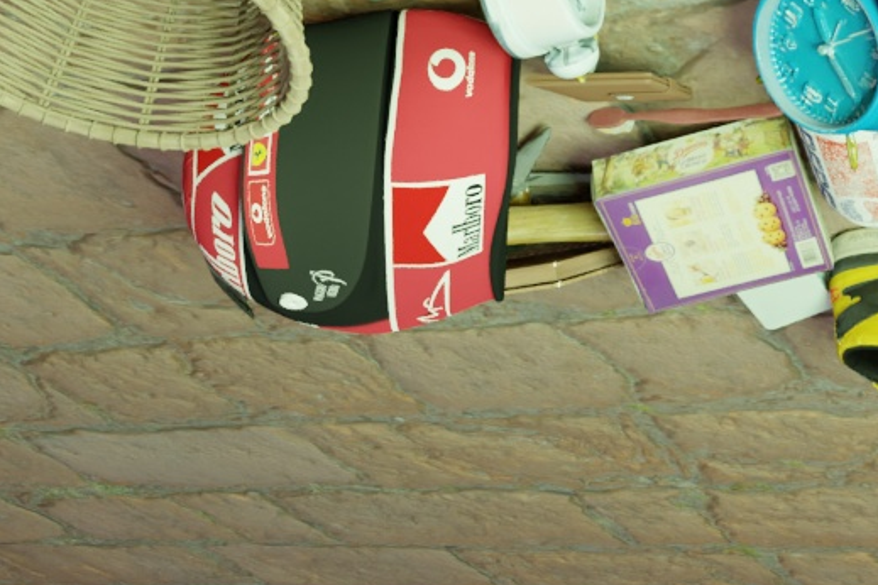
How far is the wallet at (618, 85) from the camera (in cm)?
104.7
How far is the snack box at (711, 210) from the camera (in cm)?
112.7
